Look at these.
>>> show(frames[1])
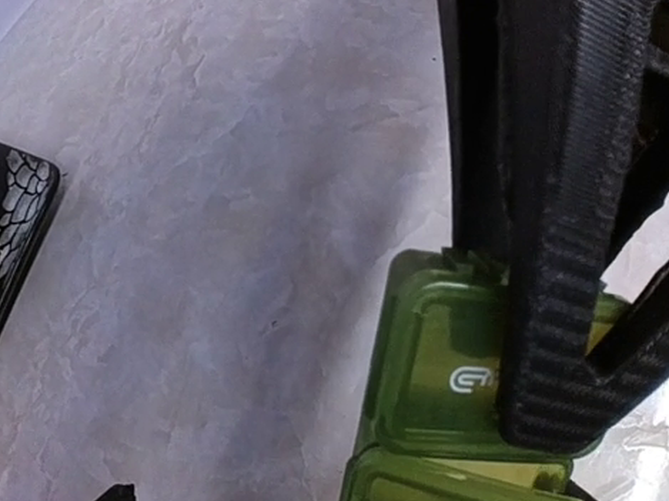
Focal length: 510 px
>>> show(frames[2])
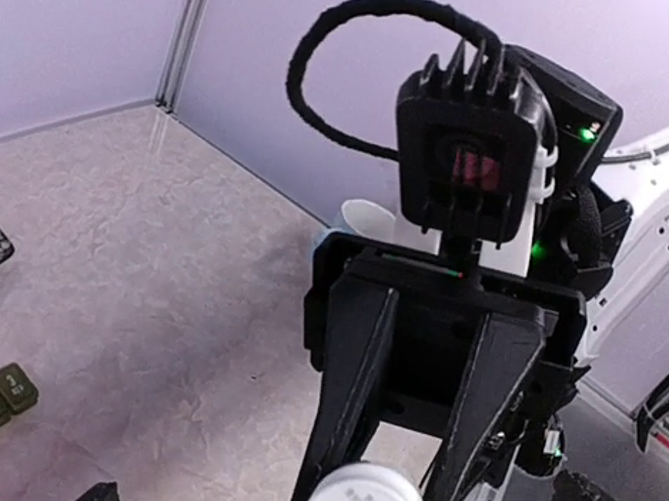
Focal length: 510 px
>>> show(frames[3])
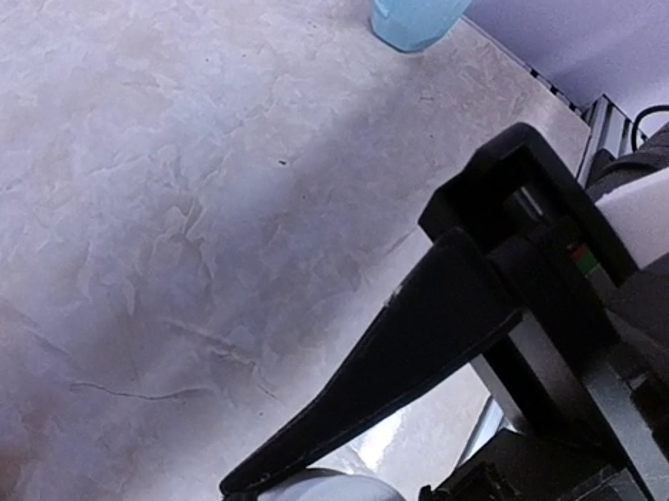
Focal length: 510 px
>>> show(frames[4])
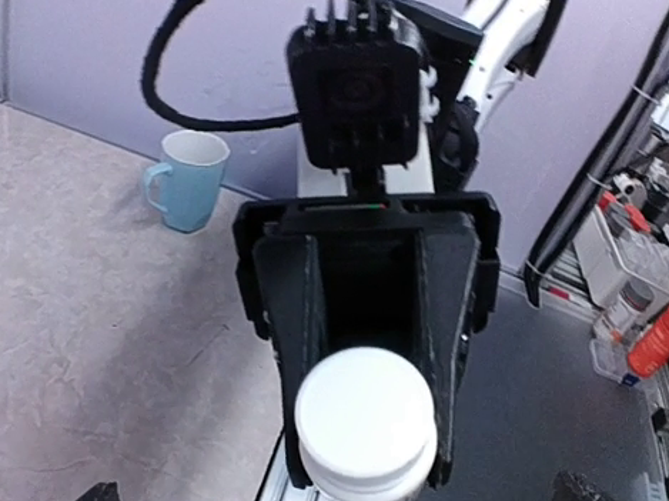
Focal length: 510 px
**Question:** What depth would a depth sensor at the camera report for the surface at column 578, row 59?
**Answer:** about 58.4 cm

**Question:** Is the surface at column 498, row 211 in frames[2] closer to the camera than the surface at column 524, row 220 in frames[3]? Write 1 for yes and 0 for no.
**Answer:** 0

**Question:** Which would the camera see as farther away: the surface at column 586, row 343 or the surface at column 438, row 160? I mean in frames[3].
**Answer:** the surface at column 438, row 160

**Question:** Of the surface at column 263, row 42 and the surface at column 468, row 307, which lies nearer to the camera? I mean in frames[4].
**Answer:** the surface at column 468, row 307

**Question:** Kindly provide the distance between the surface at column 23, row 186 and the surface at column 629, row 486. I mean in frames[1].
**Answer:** about 35.7 cm

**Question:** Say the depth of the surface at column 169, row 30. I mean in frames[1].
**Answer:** about 32.4 cm

